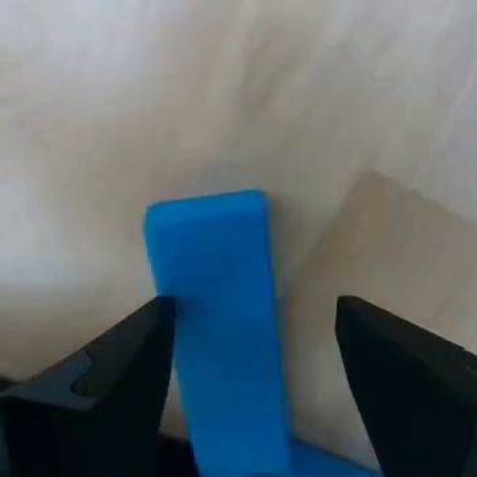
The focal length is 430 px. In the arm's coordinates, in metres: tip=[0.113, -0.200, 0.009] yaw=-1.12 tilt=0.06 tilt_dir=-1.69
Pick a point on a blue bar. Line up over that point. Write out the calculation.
Blue bar: pixel (219, 318)
Spot straight below the gripper: (240, 311)
Error right in the picture ≈ -0.006 m
Error up in the picture ≈ -0.001 m
Picture right, in the arm's axes = (cos(yaw), sin(yaw)) = (cos(-1.12), sin(-1.12)) = (0.436, -0.900)
Picture up, in the arm's axes = (-sin(yaw), cos(yaw)) = (0.900, 0.436)
Move = error right * picture right + error up * picture up = -0.006 * (0.436, -0.900) + (-0.001) * (0.900, 0.436) = (-0.004, 0.005) m
New position = tip + move = (0.113, -0.200) + (-0.004, 0.005) = (0.109, -0.195) m
Length of the move = sqrt((-0.004)^2 + 0.005^2) = 0.006 m
Lined up before the move (within 0.02 m)? 0.006 < 0.02, so yes
